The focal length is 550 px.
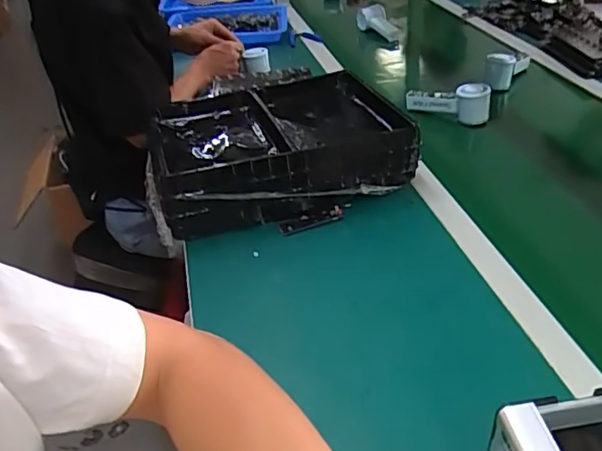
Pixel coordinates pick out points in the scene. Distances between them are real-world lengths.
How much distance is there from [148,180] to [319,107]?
316 mm

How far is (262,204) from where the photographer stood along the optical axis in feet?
2.485

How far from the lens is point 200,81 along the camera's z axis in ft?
3.855

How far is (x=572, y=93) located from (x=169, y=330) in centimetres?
114.8

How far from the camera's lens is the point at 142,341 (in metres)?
0.357

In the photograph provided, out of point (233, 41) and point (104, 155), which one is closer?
point (104, 155)

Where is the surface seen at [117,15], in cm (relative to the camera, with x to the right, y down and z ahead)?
(-28.9, -33.1, 86.6)

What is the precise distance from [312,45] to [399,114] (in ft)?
1.999

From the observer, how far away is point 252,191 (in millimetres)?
738

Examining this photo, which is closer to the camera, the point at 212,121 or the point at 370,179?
the point at 370,179

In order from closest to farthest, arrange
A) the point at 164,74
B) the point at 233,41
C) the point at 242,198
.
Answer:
the point at 242,198 < the point at 164,74 < the point at 233,41

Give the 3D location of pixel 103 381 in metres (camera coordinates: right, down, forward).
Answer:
(-0.119, 0.095, 0.332)

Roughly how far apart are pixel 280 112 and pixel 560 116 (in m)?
0.753

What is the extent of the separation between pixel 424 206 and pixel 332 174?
0.141 meters

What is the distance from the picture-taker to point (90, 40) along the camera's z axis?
0.931m

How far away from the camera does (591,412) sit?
14.11 inches

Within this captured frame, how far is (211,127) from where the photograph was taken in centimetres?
93.4

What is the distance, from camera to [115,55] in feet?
3.009

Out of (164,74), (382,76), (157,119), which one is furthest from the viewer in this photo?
(382,76)

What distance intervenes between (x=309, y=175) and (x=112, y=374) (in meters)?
0.471

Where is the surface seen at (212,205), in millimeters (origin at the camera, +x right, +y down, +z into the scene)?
(-120, -27, 741)

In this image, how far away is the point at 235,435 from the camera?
0.307 meters
